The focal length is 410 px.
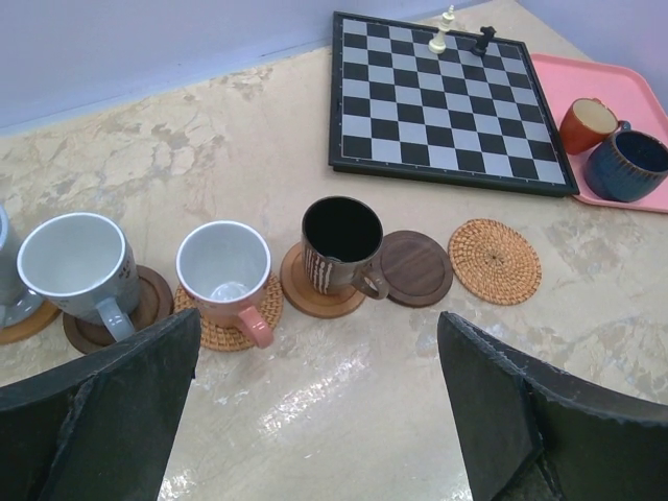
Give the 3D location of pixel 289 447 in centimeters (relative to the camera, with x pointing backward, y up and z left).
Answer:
(-33.0, -15.7, 4.2)

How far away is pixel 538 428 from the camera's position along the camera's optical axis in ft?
0.25

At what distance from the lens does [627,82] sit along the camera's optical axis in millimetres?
679

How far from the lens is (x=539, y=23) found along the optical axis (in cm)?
74.6

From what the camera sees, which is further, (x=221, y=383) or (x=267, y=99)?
(x=267, y=99)

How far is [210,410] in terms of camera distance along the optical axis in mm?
334

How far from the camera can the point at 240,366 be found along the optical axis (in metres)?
0.35

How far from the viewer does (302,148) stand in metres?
0.49

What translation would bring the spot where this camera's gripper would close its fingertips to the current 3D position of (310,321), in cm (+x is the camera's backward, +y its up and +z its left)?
(-23.8, -4.0, 2.0)

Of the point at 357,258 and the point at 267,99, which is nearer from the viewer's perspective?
the point at 357,258

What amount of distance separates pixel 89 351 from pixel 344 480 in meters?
0.24

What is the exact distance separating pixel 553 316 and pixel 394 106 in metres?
0.32

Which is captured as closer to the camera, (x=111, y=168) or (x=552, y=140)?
(x=111, y=168)

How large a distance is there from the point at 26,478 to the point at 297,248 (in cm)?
35.3

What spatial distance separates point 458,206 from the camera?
1.598 feet

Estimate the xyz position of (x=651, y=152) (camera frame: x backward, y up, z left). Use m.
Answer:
(-0.509, 0.128, -0.394)

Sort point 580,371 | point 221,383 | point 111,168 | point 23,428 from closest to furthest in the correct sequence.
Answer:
point 23,428
point 221,383
point 580,371
point 111,168

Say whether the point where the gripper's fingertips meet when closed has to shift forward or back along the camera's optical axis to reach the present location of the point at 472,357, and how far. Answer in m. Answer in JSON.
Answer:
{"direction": "back", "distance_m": 0.037}

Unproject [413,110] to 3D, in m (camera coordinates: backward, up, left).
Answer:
(-0.531, 0.188, -0.096)

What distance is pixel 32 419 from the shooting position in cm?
6.6

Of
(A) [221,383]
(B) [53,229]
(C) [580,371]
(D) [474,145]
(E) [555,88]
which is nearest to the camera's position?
(B) [53,229]

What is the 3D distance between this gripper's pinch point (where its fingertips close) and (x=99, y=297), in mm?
214

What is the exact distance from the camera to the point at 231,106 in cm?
51.2

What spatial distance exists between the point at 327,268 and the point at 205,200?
0.19 meters

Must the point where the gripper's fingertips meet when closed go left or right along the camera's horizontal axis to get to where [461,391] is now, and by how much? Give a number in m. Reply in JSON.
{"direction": "right", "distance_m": 0.044}

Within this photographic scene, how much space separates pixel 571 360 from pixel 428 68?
1.400 ft
